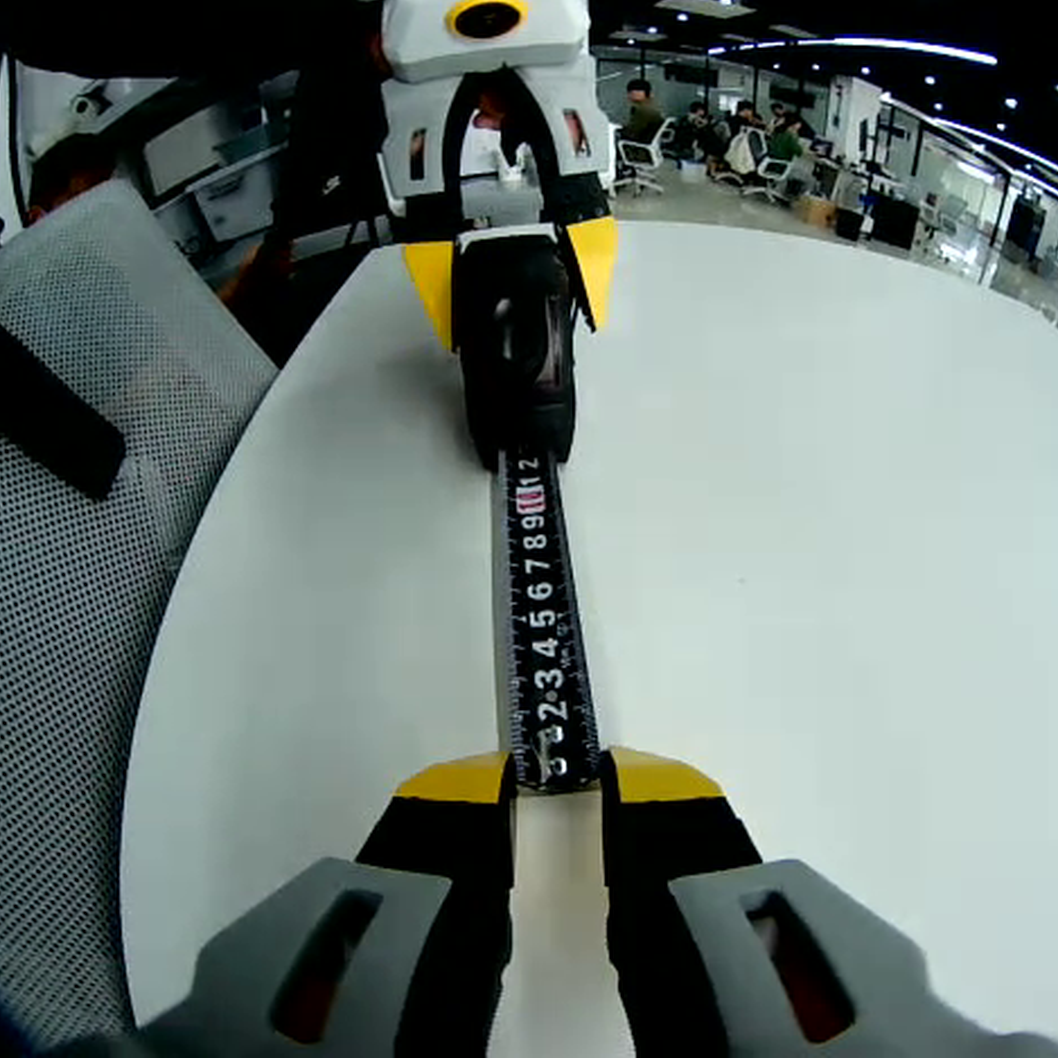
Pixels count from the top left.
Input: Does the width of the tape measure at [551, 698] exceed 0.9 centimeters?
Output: yes
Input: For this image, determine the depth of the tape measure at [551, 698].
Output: 12.8 centimeters
